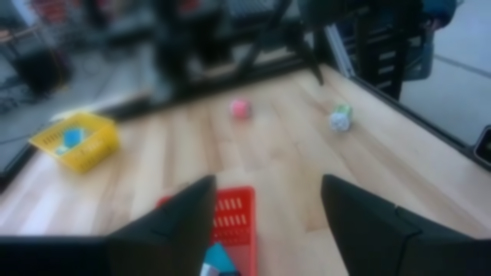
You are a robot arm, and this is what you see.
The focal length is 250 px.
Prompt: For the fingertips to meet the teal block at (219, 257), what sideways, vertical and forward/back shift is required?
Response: 1.6 inches left, 5.6 inches down and 3.8 inches forward.

